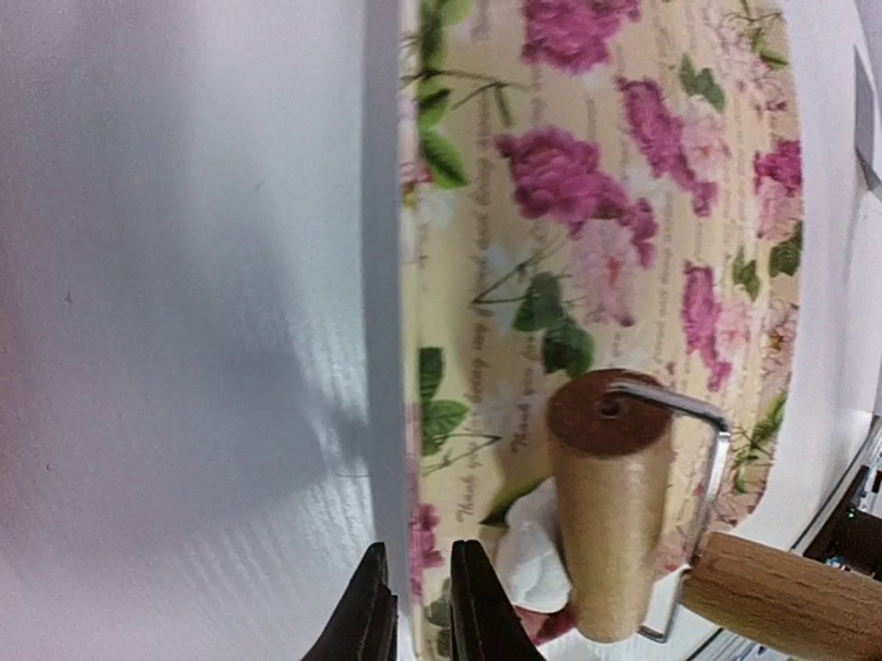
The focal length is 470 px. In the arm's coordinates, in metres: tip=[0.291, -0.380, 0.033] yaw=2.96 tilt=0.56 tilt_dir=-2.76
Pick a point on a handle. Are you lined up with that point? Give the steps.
Handle: pixel (739, 592)
Where the gripper would land: (378, 499)
Error right in the image ~ 0.060 m
Error up in the image ~ -0.011 m
Image right, in the arm's axes = (cos(yaw), sin(yaw)) = (cos(2.96), sin(2.96)) = (-0.984, 0.181)
Image up, in the arm's axes = (-sin(yaw), cos(yaw)) = (-0.181, -0.984)
Move = error right * image right + error up * image up = 0.060 * (-0.984, 0.181) + (-0.011) * (-0.181, -0.984) = (-0.057, 0.022) m
Target = tip + move = (0.291, -0.380) + (-0.057, 0.022) = (0.234, -0.358) m
Length of the move = sqrt((-0.057)**2 + 0.022**2) = 0.061 m
Lined up (within 0.02 m)? 0.061 >= 0.02, so no
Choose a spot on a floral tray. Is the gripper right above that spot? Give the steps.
Floral tray: pixel (601, 172)
Where the gripper would land: (378, 499)
Error right in the image ~ 0.072 m
Error up in the image ~ 0.090 m
Image right, in the arm's axes = (cos(yaw), sin(yaw)) = (cos(2.96), sin(2.96)) = (-0.984, 0.181)
Image up, in the arm's axes = (-sin(yaw), cos(yaw)) = (-0.181, -0.984)
Move = error right * image right + error up * image up = 0.072 * (-0.984, 0.181) + 0.090 * (-0.181, -0.984) = (-0.087, -0.076) m
Target = tip + move = (0.291, -0.380) + (-0.087, -0.076) = (0.204, -0.456) m
Length of the move = sqrt((-0.087)**2 + (-0.076)**2) = 0.116 m
Lined up (within 0.02 m)? 0.116 >= 0.02, so no
